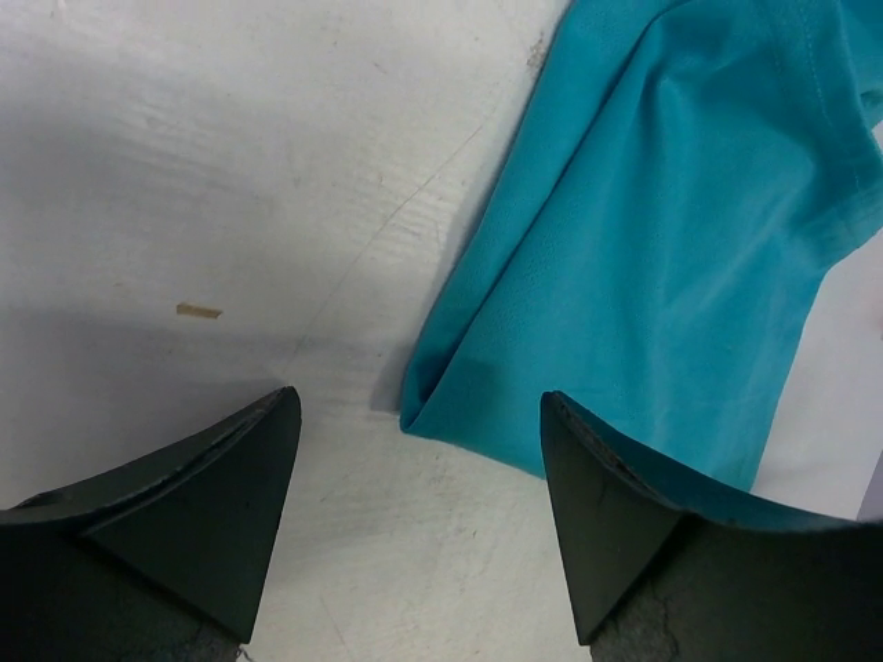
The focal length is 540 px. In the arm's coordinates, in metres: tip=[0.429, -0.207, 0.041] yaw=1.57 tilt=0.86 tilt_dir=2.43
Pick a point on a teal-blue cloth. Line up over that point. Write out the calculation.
Teal-blue cloth: at (691, 175)
Where the gripper would land: (374, 374)
Error right in the image ≈ 0.130 m
Error up in the image ≈ 0.061 m
Image right, in the arm's axes = (cos(yaw), sin(yaw)) = (cos(1.57), sin(1.57)) = (0.001, 1.000)
Image up, in the arm's axes = (-sin(yaw), cos(yaw)) = (-1.000, 0.001)
Move = error right × image right + error up × image up = 0.130 × (0.001, 1.000) + 0.061 × (-1.000, 0.001) = (-0.061, 0.130) m
Goal = tip + move = (0.429, -0.207) + (-0.061, 0.130) = (0.368, -0.077) m
Length of the move = √((-0.061)² + 0.130²) = 0.144 m
Lined up to begin with (within 0.02 m)? 0.144 ≥ 0.02, so no
